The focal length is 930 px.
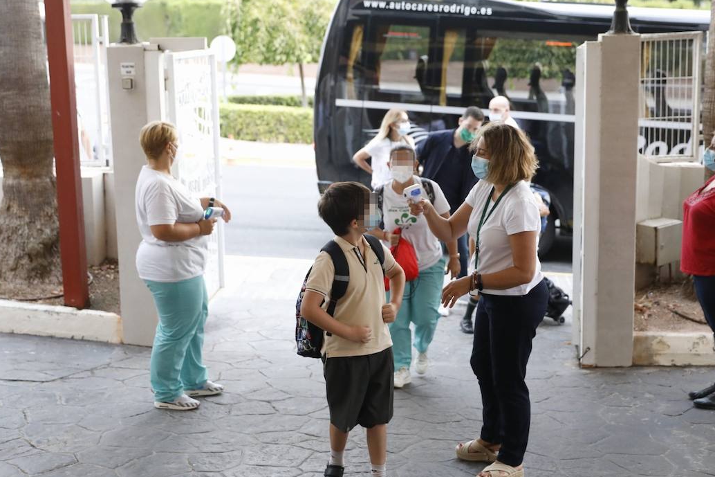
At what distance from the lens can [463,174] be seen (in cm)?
740

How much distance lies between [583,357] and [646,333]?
1.61ft

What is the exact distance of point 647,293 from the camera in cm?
749

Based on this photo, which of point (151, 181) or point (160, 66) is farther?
point (160, 66)

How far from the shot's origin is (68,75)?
685cm

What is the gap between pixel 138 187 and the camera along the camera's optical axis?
5349 mm

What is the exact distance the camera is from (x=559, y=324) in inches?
293

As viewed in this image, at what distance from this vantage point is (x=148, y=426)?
537 cm

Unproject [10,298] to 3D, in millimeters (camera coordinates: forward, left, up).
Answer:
(7608, 2815, -482)

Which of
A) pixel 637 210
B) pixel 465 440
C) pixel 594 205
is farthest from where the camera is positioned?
pixel 637 210

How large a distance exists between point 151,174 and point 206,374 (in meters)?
1.37

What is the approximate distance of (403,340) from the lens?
5.89 meters

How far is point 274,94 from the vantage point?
99.9 ft

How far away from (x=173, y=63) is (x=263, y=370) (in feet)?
7.57

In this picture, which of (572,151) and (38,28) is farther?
(572,151)

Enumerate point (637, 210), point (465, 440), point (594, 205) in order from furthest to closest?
point (637, 210)
point (594, 205)
point (465, 440)

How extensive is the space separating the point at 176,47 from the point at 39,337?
248cm

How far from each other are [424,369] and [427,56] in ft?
20.0

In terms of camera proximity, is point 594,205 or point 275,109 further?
point 275,109

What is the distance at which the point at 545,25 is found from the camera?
36.9 ft

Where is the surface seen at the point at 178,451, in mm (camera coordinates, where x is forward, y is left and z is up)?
(5035, 956, -1139)

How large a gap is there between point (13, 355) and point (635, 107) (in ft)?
15.1

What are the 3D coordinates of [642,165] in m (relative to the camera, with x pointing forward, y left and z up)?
(7.45, -2.28, 0.59)
